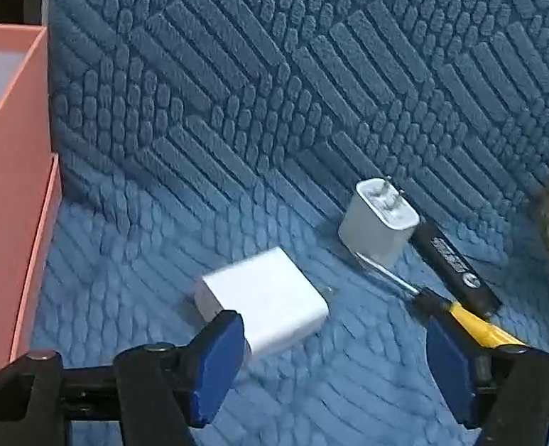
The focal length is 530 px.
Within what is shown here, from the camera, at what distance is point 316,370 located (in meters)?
0.281

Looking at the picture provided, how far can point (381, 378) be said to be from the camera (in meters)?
0.287

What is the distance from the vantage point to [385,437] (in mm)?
261

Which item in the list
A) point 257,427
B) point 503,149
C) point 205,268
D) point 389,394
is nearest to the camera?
point 257,427

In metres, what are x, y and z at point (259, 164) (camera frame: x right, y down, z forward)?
(-0.010, -0.037, 0.338)

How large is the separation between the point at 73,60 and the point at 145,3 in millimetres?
50

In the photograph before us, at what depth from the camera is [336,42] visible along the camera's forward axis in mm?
287

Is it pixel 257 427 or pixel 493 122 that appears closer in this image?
pixel 257 427

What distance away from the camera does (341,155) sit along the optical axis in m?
0.338

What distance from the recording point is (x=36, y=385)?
0.286 feet

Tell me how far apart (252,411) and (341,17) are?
0.699 ft

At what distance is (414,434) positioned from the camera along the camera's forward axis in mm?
264

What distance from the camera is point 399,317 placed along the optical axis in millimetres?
318

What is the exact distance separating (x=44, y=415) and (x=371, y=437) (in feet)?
0.708

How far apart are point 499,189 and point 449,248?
62 mm

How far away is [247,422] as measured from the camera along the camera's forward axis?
10.00 inches

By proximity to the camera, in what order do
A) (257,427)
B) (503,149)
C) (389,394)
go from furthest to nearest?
(503,149)
(389,394)
(257,427)

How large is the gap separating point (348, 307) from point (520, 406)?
9.42 inches

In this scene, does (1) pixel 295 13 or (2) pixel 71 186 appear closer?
(1) pixel 295 13

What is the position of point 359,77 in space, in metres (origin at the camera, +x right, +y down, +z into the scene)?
(0.048, -0.085, 0.304)

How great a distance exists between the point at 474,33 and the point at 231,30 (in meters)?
0.142

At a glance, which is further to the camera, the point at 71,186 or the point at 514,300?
the point at 514,300

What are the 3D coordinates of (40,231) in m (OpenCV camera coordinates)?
(-0.124, 0.005, 0.265)
